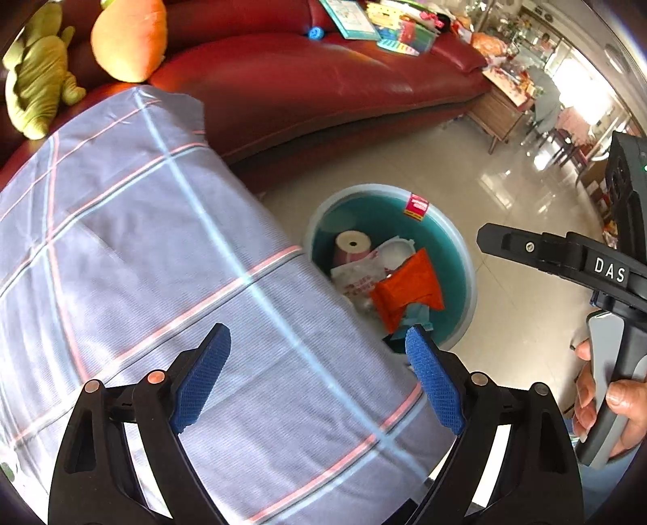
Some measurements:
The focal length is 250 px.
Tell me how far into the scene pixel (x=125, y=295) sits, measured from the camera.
Approx. 0.148 m
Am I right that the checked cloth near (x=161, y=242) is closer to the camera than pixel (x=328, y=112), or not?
Yes
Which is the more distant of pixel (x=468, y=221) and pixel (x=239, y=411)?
Pixel (x=468, y=221)
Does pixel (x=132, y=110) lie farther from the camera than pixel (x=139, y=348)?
Yes
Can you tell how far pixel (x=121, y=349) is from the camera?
Approx. 0.131 m
